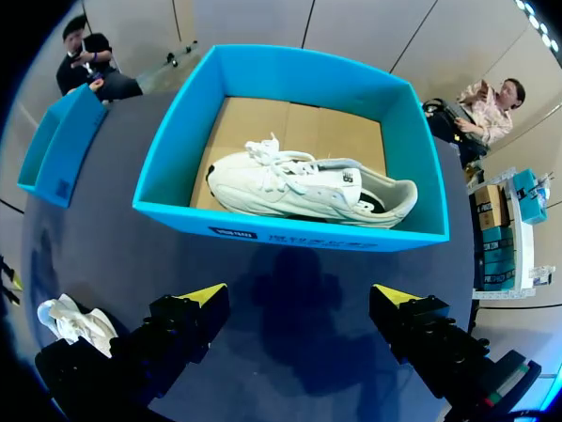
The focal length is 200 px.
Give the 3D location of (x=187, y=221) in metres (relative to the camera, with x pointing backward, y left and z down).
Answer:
(-0.199, 0.102, 0.011)

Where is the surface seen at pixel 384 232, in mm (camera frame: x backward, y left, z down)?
(-176, -103, 21)

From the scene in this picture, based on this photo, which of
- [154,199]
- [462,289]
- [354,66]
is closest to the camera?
[154,199]

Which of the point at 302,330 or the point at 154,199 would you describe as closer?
the point at 154,199

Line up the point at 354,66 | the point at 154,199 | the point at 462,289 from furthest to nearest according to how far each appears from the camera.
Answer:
the point at 462,289 → the point at 354,66 → the point at 154,199

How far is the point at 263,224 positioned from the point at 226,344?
0.23 meters

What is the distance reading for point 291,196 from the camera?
0.761 ft

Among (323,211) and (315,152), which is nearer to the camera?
(323,211)

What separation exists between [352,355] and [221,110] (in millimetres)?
530

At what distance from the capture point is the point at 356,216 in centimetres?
23.0

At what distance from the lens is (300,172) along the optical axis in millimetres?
236

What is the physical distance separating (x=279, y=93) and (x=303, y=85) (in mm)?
54

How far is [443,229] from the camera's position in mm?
190

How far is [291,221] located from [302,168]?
3.54 inches

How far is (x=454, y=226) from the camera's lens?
341mm

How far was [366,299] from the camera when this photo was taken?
28.9 cm

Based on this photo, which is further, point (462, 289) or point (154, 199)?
point (462, 289)

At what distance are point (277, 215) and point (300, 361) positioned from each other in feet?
0.79

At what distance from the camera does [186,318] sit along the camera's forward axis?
0.06 m

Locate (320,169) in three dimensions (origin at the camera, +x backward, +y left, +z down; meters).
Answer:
(-0.242, -0.050, -0.052)

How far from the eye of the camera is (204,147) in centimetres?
33.5

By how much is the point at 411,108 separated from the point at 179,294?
1.670ft

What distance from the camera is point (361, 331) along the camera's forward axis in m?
0.27
